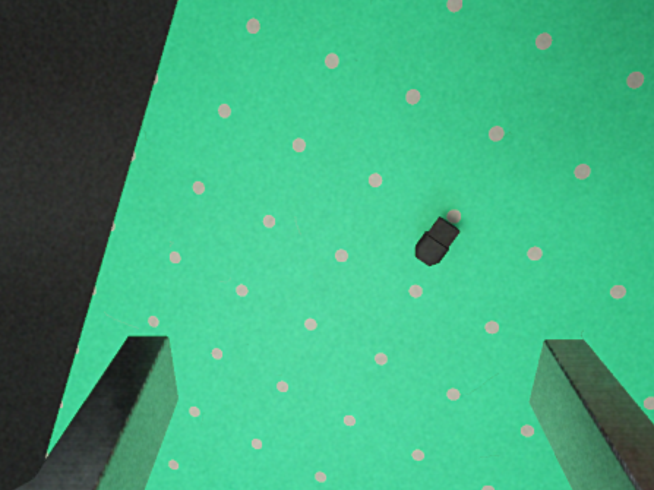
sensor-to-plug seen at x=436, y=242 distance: 35.9cm.
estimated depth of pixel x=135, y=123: 124.7cm.
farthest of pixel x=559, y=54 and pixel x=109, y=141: Pixel x=109, y=141.
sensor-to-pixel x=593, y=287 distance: 35.8cm.
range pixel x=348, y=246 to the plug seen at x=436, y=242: 6.4cm.
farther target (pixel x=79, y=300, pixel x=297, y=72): Pixel x=79, y=300.
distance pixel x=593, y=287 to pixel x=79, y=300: 130.3cm.
